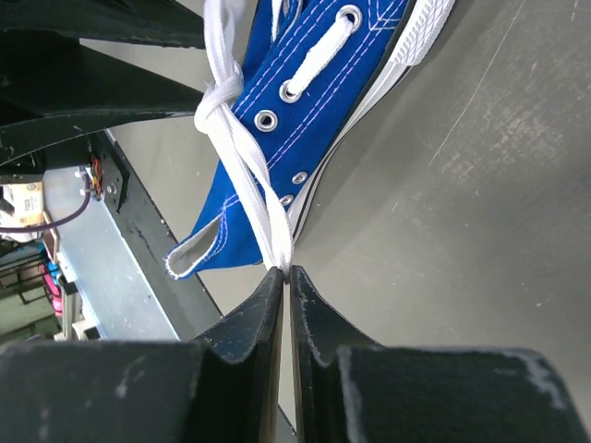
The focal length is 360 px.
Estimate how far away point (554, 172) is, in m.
0.140
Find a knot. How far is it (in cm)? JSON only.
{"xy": [223, 92], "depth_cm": 15.7}
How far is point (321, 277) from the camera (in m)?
0.251
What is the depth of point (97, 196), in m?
0.522
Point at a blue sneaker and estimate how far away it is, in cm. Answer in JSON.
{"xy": [327, 57], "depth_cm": 13.6}
